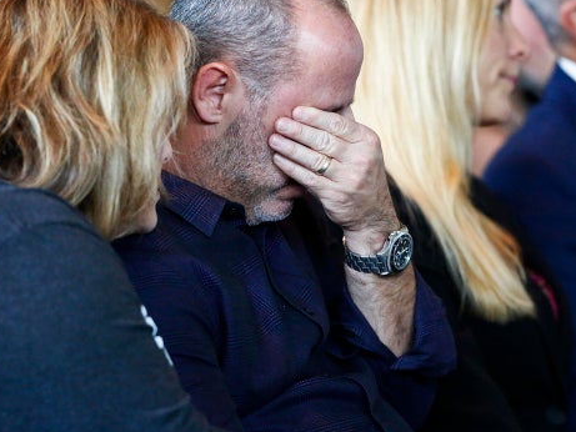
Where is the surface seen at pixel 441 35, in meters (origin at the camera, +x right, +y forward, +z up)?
(0.30, 4.98, 0.35)

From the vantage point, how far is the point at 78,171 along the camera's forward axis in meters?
2.89

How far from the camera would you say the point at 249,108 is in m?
3.53

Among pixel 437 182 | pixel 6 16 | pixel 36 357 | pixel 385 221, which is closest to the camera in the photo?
pixel 36 357

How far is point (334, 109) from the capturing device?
141 inches

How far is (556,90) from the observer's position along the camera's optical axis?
19.8ft

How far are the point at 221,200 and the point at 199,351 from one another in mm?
403

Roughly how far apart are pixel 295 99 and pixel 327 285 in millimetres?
574

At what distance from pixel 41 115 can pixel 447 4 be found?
2190 millimetres

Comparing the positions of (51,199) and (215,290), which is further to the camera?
(215,290)

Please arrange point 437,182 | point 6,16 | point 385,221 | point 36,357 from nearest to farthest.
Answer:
1. point 36,357
2. point 6,16
3. point 385,221
4. point 437,182

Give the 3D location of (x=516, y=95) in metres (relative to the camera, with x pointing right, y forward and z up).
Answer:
(0.71, 8.01, 0.37)

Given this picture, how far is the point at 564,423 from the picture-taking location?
16.3 feet

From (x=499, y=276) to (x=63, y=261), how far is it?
7.27 ft

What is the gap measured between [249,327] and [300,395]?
0.45 ft

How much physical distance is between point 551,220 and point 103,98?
2.76m

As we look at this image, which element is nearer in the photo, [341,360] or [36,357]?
[36,357]

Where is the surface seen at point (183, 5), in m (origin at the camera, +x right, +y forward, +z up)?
(-0.15, 3.67, 0.30)

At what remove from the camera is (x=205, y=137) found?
11.6ft

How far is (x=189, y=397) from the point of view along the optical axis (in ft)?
9.20

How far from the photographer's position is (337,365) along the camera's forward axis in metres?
3.73

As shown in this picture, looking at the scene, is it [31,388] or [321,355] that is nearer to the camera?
[31,388]

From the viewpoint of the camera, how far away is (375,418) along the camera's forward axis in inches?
140
